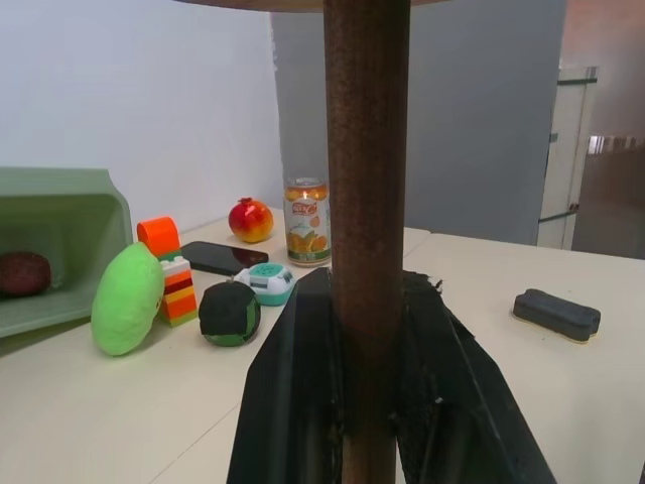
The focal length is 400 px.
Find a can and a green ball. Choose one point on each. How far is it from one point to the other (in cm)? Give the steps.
Can: pixel (307, 226), depth ≈ 52.9 cm
Green ball: pixel (128, 296), depth ≈ 35.5 cm
Offset in the image plane ≈ 17.0 cm
Depth offset = 52.9 − 35.5 = 17.4 cm
Straight-line distance = √(offset in the image plane² + depth offset²) = √(17.0² + 17.4²) = 24.3 cm
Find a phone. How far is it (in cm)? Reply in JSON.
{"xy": [214, 261], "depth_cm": 55.7}
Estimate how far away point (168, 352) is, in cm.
37.3
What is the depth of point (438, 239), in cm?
62.3
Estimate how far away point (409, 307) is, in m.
0.072
